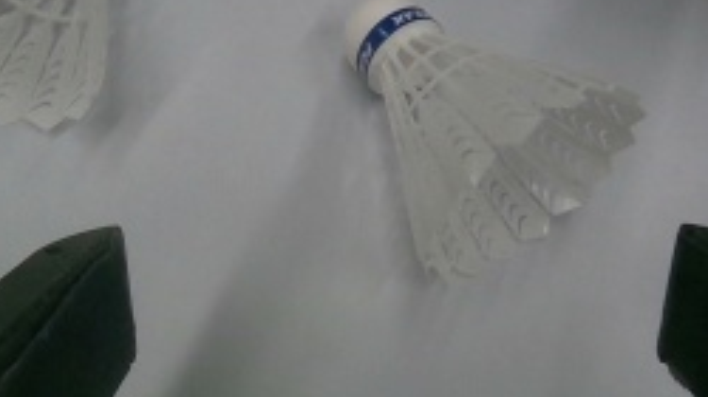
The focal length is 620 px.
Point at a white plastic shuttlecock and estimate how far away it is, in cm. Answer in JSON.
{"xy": [511, 126], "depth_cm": 13.0}
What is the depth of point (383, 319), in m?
0.16
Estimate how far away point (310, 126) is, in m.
0.18
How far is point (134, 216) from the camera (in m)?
0.16
